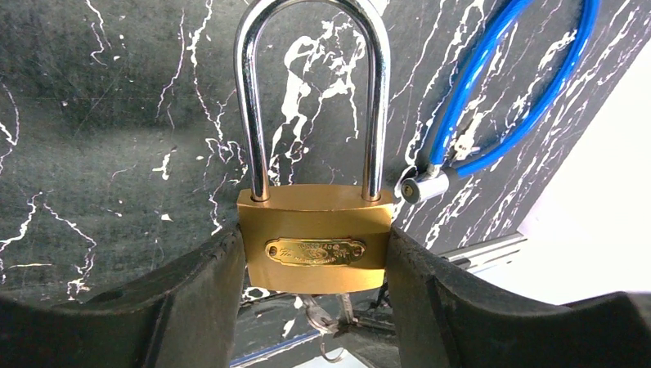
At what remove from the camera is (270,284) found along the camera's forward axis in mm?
140

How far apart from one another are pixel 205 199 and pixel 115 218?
0.164 feet

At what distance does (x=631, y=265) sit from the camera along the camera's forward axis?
21.29 inches

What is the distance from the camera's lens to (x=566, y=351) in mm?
42

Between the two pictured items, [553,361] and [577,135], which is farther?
[577,135]

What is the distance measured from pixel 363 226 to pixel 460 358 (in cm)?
6.6

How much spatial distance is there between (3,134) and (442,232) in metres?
0.422

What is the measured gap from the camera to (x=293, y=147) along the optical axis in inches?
9.23

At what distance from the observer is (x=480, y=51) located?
0.278 m

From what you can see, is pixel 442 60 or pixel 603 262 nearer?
pixel 442 60

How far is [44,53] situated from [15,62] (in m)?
0.010

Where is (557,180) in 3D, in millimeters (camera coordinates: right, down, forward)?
(393, -6, 600)

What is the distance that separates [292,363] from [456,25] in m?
0.384

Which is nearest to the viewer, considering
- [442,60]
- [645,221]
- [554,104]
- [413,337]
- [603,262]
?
[413,337]

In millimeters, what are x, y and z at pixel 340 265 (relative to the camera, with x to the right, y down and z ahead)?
(6, 31, 135)

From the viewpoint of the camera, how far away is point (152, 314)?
0.199 ft

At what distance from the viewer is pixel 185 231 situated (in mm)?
222

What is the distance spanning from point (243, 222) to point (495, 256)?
606 millimetres

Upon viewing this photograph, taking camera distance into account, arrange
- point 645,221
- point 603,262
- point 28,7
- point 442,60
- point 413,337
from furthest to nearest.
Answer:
1. point 603,262
2. point 645,221
3. point 442,60
4. point 28,7
5. point 413,337

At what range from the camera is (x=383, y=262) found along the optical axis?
0.137 m

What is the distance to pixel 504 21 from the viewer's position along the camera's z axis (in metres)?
0.273

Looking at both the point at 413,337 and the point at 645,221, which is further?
the point at 645,221

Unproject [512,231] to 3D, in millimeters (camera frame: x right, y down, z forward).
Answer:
(325, 82, 615)
